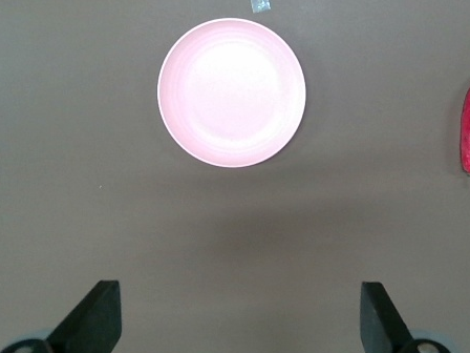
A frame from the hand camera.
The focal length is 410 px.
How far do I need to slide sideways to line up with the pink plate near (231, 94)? 4 centimeters to the left
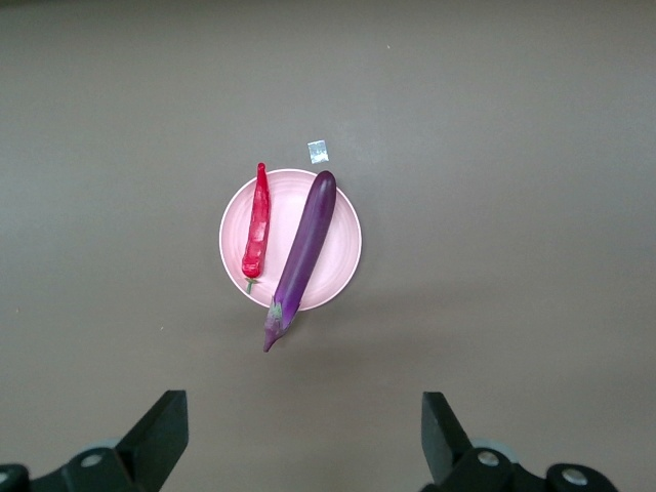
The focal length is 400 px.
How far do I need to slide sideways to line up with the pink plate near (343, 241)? 3 centimeters to the right
